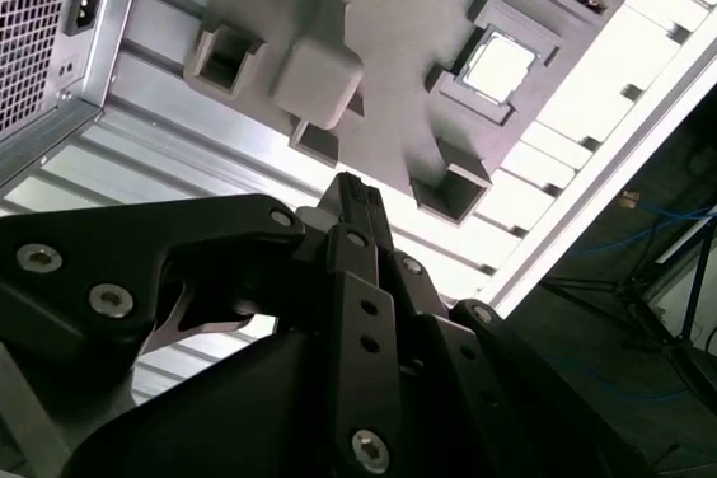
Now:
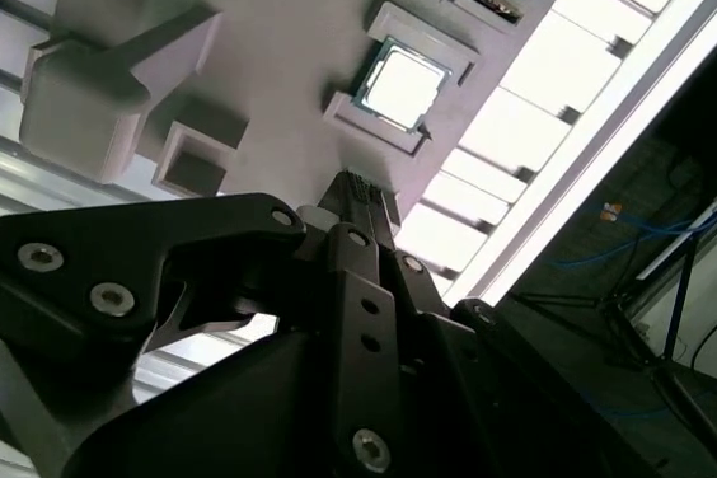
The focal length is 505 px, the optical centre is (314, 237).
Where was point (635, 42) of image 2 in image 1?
[692, 30]
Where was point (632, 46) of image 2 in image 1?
[690, 33]
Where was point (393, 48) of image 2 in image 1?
[494, 34]
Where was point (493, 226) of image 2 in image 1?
[560, 190]
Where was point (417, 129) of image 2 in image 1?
[507, 102]
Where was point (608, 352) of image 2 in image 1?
[624, 337]
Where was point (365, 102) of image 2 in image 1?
[466, 79]
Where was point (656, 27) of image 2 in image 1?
[711, 17]
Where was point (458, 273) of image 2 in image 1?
[525, 234]
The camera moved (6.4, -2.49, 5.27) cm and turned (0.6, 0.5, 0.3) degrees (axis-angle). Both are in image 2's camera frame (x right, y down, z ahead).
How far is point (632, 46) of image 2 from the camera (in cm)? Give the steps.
In image 1: (690, 33)
Lens distortion: small
Without the rotation = (690, 33) rotated by (-0.6, -0.5, -0.3) degrees = (681, 38)
Parallax in x = 681 − 632 = 49 px
Pixels from centre = 681 − 314 = 367 px
Depth = (focal length × move right − pixels from centre × move ahead) ÷ parallax = (505 × 6.4 − 367 × 5.27) ÷ 49 = (3232 − 1934.09) ÷ 49 = 1297.91 ÷ 49 = 26.5 cm
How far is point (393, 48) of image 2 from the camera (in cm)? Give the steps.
In image 1: (494, 34)
Lens distortion: small
Without the rotation = (494, 34) rotated by (-0.6, -0.5, -0.3) degrees = (487, 40)
Parallax in x = 487 − 393 = 94 px
Pixels from centre = 487 − 314 = 173 px
Depth = (focal length × move right − pixels from centre × move ahead) ÷ parallax = (505 × 6.4 − 173 × 5.27) ÷ 94 = (3232 − 911.71) ÷ 94 = 2320.29 ÷ 94 = 24.7 cm
